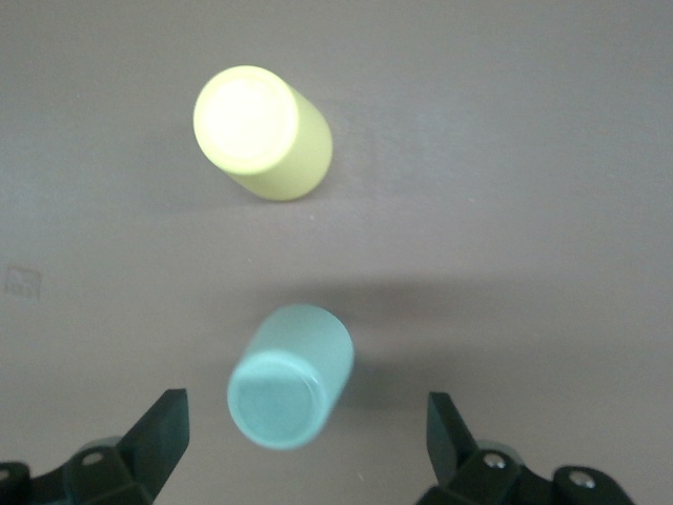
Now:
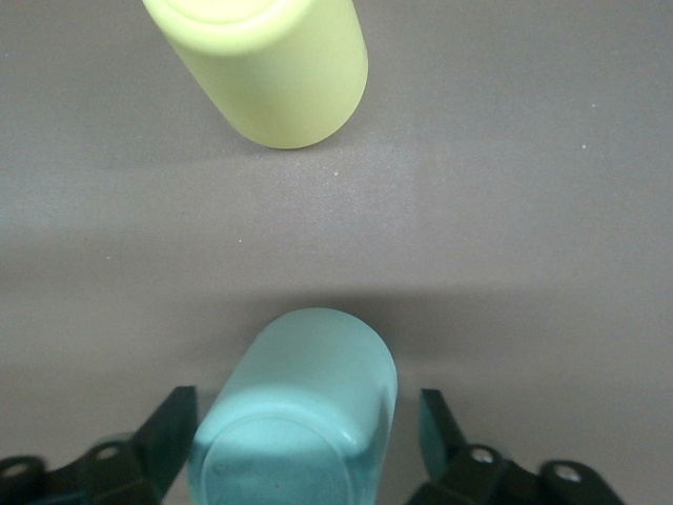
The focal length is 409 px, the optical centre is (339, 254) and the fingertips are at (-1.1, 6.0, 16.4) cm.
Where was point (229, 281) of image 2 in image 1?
[242, 286]
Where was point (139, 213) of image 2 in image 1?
[181, 242]
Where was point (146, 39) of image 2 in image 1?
[185, 127]
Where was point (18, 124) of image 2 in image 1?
[97, 184]
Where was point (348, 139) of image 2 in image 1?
[319, 194]
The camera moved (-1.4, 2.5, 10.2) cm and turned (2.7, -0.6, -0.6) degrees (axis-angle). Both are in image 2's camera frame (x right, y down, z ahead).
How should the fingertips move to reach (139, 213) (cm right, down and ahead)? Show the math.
Same point in image 1: (181, 242)
Lens distortion: small
Corrected for the turn = (181, 242) rotated by (-2.7, 0.6, 0.6) degrees = (186, 260)
Disparity in x = 186 - 139 = 47 px
Pixels from centre = 186 - 339 = -153 px
Depth = (focal length × move right - pixels from centre × move ahead) / disparity = (409 × (-1.4) - (-153) × 10.2) / 47 = (-572.6 - (-1560.6)) / 47 = 988 / 47 = 21.0 cm
Right of the camera = (x - centre x) × depth / focal length = (139 - 339) × 21.0 / 409 = -10.3 cm
Down from the camera = (y - centre y) × depth / focal length = (213 - 254) × 21.0 / 409 = -2.1 cm
From the fingertips = (right, down, depth) - fingertips = (-10.3, -2.1, 21.0) - (-1.1, 6.0, 16.4) = (-9.2, -8.1, 4.6) cm
Would the fingertips close on that exact spot? no
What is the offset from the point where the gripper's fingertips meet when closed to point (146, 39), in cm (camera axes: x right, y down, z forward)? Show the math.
Same point in image 1: (185, 127)
Lens distortion: small
Corrected for the turn = (185, 127) rotated by (-2.7, 0.6, 0.6) degrees = (193, 147)
Disparity in y = 147 - 39 = 108 px
Pixels from centre = 147 - 254 = -107 px
Depth = (focal length × move down - pixels from centre × move ahead) / disparity = (409 × 2.5 - (-107) × 10.2) / 108 = (1022.5 - (-1091.4)) / 108 = 2113.9 / 108 = 19.6 cm
Right of the camera ≈ -9.3 cm
Down from the camera ≈ -10.5 cm
From the fingertips = (right, down, depth) - fingertips = (-9.3, -10.5, 19.6) - (-1.1, 6.0, 16.4) = (-8.2, -16.5, 3.2) cm
Would the fingertips close on that exact spot? no
